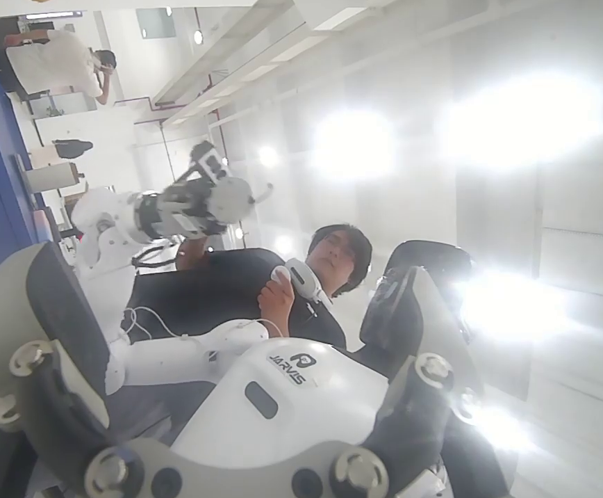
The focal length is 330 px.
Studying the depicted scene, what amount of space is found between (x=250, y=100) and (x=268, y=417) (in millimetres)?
8012

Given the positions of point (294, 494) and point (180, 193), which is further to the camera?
point (180, 193)

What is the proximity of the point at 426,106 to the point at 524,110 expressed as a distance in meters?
1.210

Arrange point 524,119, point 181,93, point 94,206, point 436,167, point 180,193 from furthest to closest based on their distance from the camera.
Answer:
1. point 181,93
2. point 436,167
3. point 524,119
4. point 94,206
5. point 180,193

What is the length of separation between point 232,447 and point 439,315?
38.4 cm

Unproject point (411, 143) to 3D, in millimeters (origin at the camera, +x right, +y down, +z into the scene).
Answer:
(1669, -1613, 5452)

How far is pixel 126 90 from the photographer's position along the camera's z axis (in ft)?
20.447

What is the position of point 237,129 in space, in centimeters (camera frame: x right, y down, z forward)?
(-153.6, -290.0, 792.9)

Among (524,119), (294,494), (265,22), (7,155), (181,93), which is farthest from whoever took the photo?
(181,93)

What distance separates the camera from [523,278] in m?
5.083

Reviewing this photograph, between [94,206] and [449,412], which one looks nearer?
[449,412]

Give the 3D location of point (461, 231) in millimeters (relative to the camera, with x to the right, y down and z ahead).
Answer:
(2395, -265, 5469)

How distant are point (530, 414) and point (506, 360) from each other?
32.76 inches

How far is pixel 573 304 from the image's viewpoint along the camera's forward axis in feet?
15.204

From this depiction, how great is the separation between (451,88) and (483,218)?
1.868 m

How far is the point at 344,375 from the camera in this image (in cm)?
45.9

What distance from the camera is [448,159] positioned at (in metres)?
5.200

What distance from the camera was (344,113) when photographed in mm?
6086

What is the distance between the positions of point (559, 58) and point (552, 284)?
2.770 m

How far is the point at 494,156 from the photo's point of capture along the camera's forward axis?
16.013ft

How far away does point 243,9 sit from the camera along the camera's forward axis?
5616mm

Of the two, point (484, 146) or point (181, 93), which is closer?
point (484, 146)

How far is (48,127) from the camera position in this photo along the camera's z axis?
5.535 m
